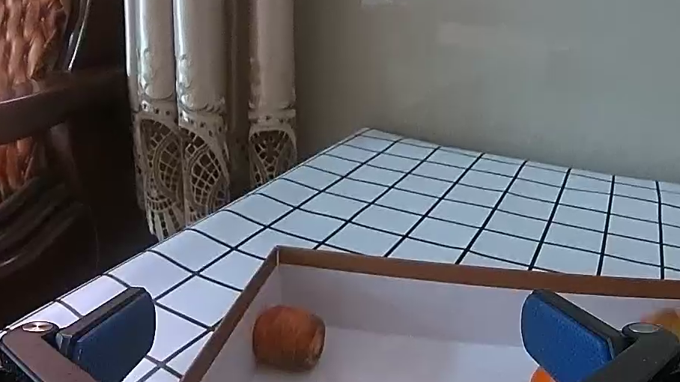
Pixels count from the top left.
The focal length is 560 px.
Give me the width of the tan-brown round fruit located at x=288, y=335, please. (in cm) 3.3 centimetres
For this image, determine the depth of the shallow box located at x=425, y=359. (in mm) 263 millimetres
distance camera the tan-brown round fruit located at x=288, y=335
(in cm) 24.8 centimetres
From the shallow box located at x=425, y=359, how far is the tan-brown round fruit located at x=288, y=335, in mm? 70 millimetres
